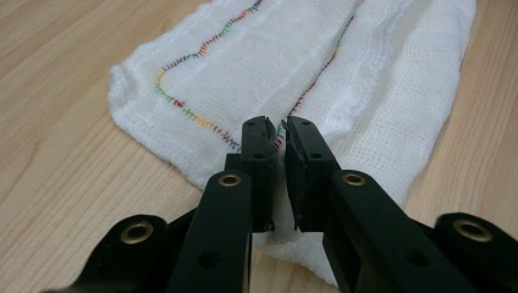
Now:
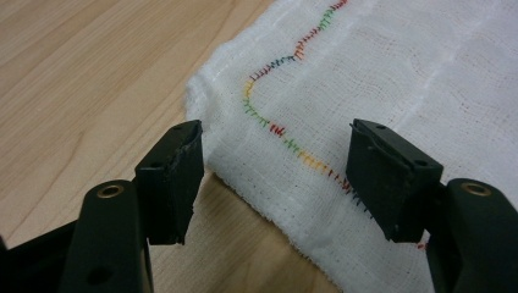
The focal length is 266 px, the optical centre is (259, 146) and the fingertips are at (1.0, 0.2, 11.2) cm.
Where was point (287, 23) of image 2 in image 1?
[196, 31]
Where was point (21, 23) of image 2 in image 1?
out of view
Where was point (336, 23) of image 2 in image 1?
[233, 31]
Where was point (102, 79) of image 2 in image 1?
[52, 97]
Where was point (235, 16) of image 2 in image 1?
[163, 30]
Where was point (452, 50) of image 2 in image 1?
[315, 49]
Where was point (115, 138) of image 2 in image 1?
[69, 143]
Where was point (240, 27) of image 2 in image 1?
[161, 33]
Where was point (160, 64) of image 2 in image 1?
[103, 79]
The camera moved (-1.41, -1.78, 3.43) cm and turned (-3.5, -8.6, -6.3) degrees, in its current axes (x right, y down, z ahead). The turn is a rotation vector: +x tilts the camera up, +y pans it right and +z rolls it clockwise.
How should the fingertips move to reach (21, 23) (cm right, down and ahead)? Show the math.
In image 1: out of view, so can't triangulate
Depth ≈ 15.6 cm
Right of the camera ≈ -14.1 cm
Down from the camera ≈ -7.3 cm
Offset = (right, down, depth) - fingertips = (-14.1, -7.3, 15.6) - (1.0, 0.2, 11.2) = (-15.1, -7.5, 4.4) cm
Would the fingertips close on that exact spot? no
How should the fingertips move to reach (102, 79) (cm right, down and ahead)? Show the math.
In image 1: (52, 97)
Lens distortion: small, but the shift is too small to rely on once the turn is undone
Depth ≈ 13.5 cm
Right of the camera = (x - centre x) · depth / focal length = (102 - 259) · 13.5 / 266 = -8.0 cm
Down from the camera = (y - centre y) · depth / focal length = (79 - 146) · 13.5 / 266 = -3.4 cm
Offset = (right, down, depth) - fingertips = (-8.0, -3.4, 13.5) - (1.0, 0.2, 11.2) = (-9.0, -3.6, 2.3) cm
Would the fingertips close on that exact spot? no
